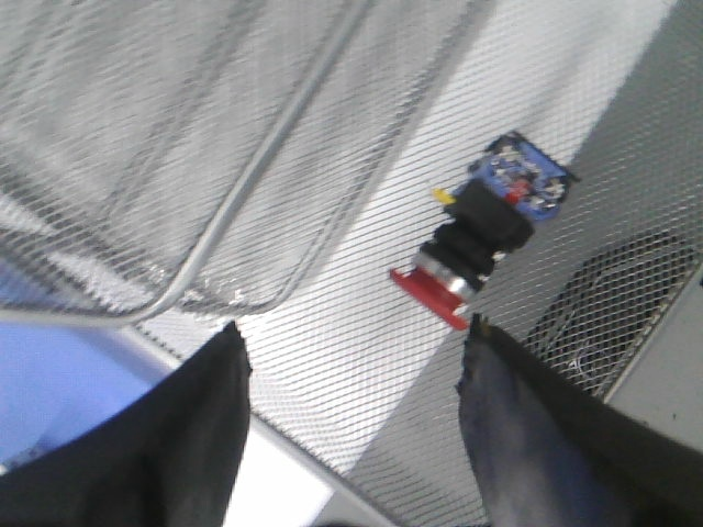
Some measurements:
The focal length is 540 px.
**Question:** Determine whether pixel (81,428) or pixel (475,280) is closer to the camera.
[A] pixel (81,428) [B] pixel (475,280)
**Answer:** B

**Question:** Determine whether pixel (294,197) or pixel (123,494) is closer to the camera.
[A] pixel (294,197) [B] pixel (123,494)
**Answer:** B

**Question:** Compute the depth of pixel (392,346) in camera coordinates.
[A] 13.1 inches [B] 25.8 inches [C] 50.7 inches
**Answer:** A

**Question:** Range to pixel (346,132)?
[A] 7.9 inches [B] 4.9 inches [C] 12.8 inches [D] 20.8 inches
**Answer:** C

**Question:** Distance between pixel (123,494) and pixel (392,346) please
[A] 10.9 inches [B] 17.6 inches
**Answer:** A

**Question:** Please tell me the depth of pixel (314,488) as seen from the camera.
[A] 13.2 inches [B] 9.0 inches [C] 6.1 inches [D] 19.4 inches
**Answer:** A

**Question:** how far is pixel (475,280) from pixel (314,488) in real life
[A] 7.5 inches [B] 4.1 inches
**Answer:** A

